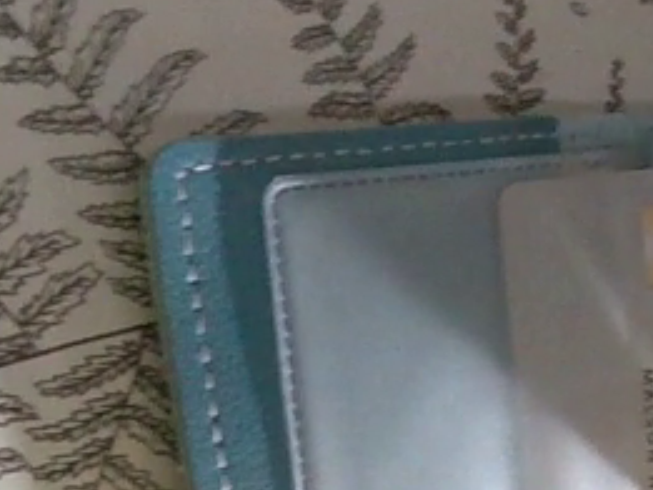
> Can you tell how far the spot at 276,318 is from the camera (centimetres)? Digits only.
10.9
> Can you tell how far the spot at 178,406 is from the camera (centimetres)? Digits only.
10.5
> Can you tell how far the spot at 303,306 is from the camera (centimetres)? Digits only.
11.1
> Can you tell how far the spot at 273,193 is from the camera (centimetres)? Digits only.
11.0
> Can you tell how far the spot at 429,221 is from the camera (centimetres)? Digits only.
12.0
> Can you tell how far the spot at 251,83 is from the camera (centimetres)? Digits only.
11.7
